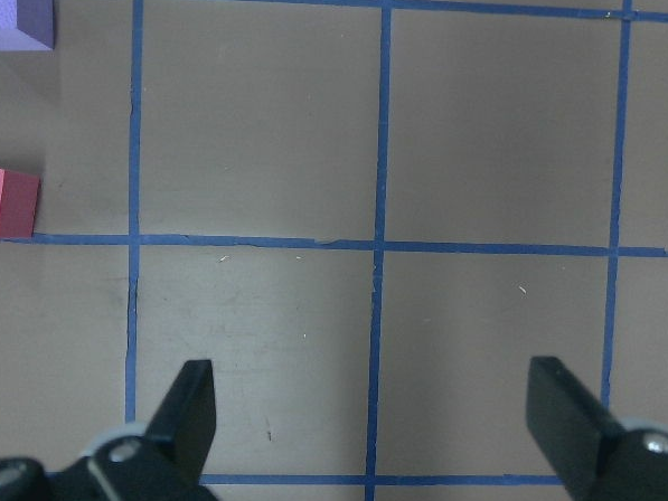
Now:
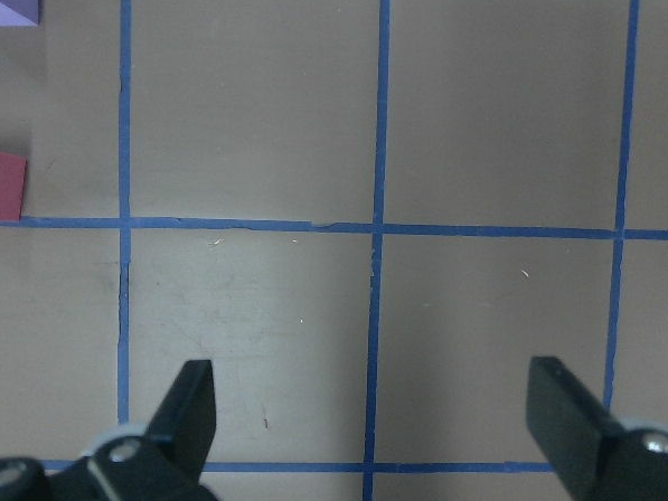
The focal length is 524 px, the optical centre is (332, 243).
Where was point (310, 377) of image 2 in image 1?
[313, 391]
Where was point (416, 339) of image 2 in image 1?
[417, 353]
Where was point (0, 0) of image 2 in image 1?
[18, 27]
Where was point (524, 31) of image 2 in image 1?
[519, 56]
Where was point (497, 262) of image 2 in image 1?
[495, 278]
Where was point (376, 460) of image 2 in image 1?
[377, 472]
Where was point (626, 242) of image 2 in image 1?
[619, 259]
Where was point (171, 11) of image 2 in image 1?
[181, 37]
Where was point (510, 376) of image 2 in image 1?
[509, 390]
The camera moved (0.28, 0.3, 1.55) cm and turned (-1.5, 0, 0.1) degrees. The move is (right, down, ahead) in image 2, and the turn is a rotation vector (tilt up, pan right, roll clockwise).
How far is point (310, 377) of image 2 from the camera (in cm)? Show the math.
Match in image 1: (313, 391)
Lens distortion: small
Without the rotation = (313, 391) rotated by (1.5, 0, -0.1) degrees = (313, 376)
Shift in x = 313 - 310 = 3 px, too small to triangulate
Depth ≈ 51.2 cm
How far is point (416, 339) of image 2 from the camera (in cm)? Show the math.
Match in image 1: (417, 353)
Lens distortion: small
Without the rotation = (417, 353) rotated by (1.5, 0, -0.1) degrees = (417, 339)
Shift in x = 417 - 416 = 1 px, too small to triangulate
Depth ≈ 51.5 cm
